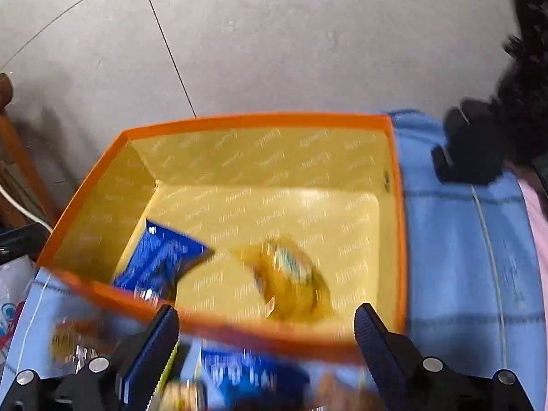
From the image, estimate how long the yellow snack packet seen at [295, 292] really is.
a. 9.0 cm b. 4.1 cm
a.
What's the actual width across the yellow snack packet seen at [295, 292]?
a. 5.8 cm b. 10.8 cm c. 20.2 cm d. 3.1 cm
a.
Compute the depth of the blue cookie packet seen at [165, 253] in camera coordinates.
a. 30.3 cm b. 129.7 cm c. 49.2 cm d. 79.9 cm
a.
